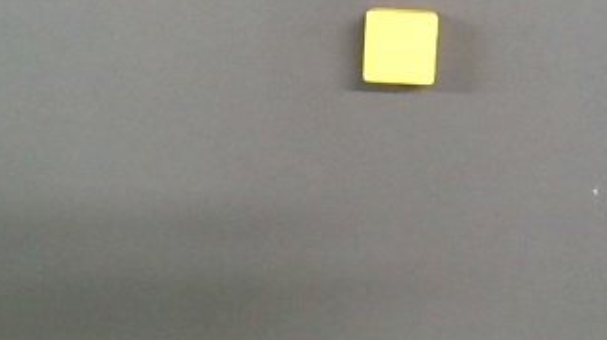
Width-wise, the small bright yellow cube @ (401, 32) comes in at 2.0 inches.
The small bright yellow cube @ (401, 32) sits 20.2 inches from the camera.
